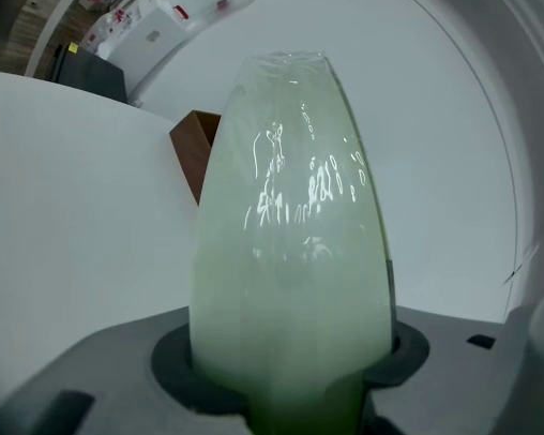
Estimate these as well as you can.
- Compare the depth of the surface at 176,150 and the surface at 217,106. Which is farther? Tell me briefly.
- The surface at 217,106, it's more distant.
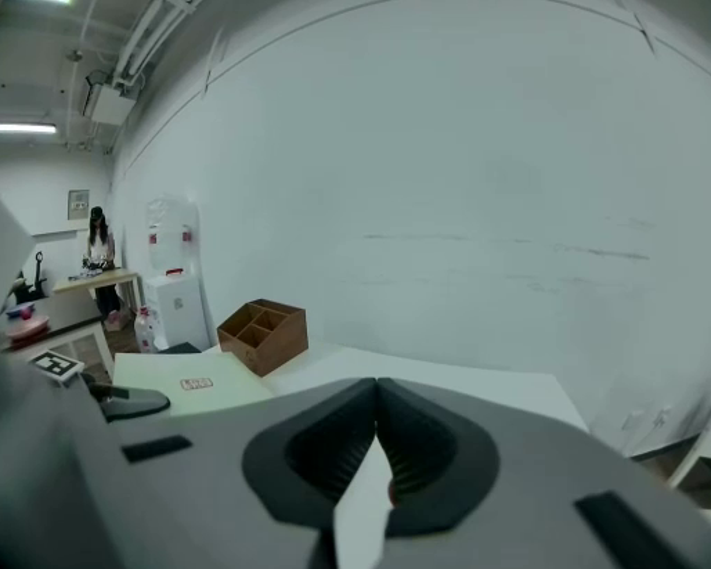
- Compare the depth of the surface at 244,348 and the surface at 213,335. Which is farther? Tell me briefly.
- The surface at 213,335, it's more distant.
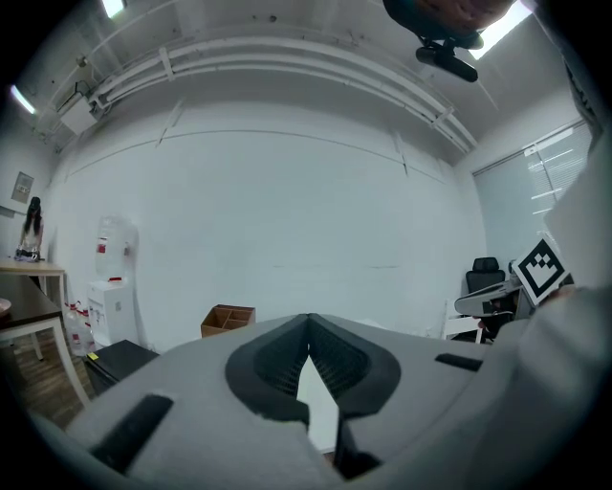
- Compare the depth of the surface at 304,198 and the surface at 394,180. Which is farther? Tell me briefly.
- The surface at 394,180, it's more distant.
